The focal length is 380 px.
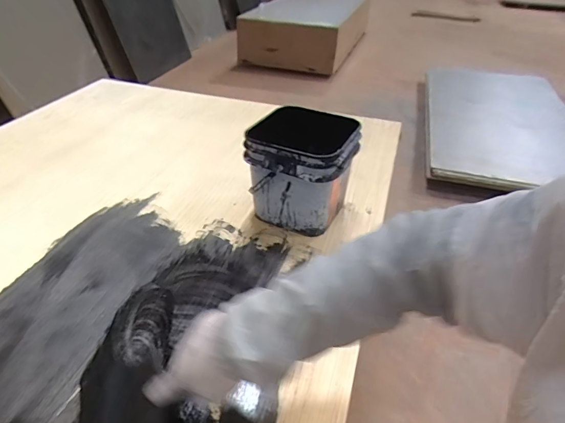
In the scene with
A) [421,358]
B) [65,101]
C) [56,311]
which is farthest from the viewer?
[421,358]

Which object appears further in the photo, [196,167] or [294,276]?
[196,167]

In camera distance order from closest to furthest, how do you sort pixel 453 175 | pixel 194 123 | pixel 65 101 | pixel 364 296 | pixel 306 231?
pixel 364 296, pixel 306 231, pixel 194 123, pixel 65 101, pixel 453 175

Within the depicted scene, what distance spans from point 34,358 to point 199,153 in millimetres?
656

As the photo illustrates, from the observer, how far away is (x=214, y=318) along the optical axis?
460mm

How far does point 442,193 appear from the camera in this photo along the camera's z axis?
260.8 cm

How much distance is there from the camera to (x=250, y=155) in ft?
2.483

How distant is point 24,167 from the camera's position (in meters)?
0.985

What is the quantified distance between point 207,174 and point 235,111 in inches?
13.80

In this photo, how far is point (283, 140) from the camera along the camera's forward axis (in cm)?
94.2

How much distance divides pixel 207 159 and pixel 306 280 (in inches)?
27.76

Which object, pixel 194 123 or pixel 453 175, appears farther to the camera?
pixel 453 175

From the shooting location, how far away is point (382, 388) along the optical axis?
56.48 inches

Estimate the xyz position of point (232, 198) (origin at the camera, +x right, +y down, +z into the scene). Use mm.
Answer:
(-122, -31, 924)

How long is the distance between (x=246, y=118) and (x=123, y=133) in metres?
0.379

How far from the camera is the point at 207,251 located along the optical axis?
777 millimetres

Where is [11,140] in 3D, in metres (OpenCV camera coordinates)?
(-0.783, -0.206, 1.106)

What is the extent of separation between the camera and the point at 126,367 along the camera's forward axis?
57.2cm

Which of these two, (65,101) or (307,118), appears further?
(65,101)

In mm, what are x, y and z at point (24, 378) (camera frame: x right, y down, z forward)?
(-373, 243, 554)

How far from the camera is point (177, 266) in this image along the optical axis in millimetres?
744

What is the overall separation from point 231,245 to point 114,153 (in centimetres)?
52.0

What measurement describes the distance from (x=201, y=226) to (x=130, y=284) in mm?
196
